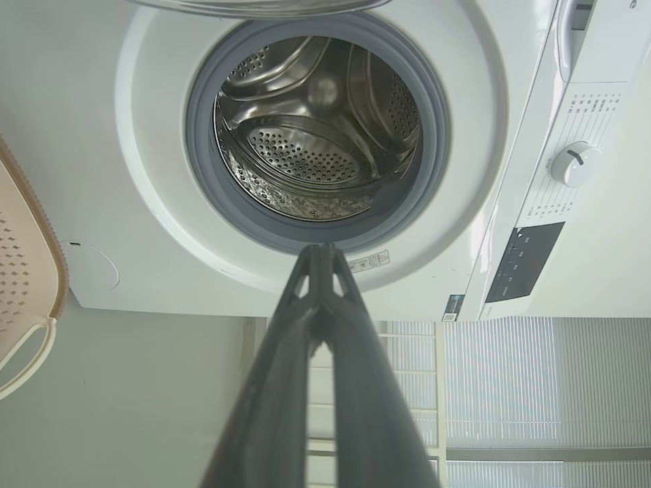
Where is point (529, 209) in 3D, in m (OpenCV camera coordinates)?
(0.284, -0.049, 0.460)

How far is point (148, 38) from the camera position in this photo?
1.200 ft

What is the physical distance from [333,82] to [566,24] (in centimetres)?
48.7

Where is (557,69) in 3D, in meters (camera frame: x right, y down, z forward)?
(0.254, -0.192, 0.351)

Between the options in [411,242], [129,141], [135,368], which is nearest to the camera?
[129,141]

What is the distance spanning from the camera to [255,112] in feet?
2.556

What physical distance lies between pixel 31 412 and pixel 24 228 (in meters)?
0.364

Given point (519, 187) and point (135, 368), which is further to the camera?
point (135, 368)

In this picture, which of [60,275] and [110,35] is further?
[60,275]

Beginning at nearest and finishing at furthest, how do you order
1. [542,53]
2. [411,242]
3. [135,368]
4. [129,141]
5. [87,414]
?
[542,53] → [129,141] → [411,242] → [87,414] → [135,368]

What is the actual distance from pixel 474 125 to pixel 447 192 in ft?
0.313

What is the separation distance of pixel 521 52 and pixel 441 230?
0.244m

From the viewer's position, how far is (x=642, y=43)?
0.338 m

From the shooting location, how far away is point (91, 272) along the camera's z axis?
22.71 inches

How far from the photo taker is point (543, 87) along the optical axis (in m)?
0.363

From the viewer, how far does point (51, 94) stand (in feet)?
1.291

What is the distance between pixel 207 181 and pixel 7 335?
1.014ft

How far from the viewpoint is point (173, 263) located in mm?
546

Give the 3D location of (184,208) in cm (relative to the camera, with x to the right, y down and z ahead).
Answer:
(-21.1, -5.3, 50.1)

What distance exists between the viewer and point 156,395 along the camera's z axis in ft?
3.174

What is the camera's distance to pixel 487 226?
475mm

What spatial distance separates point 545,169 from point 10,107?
0.693 m

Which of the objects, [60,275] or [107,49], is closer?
[107,49]
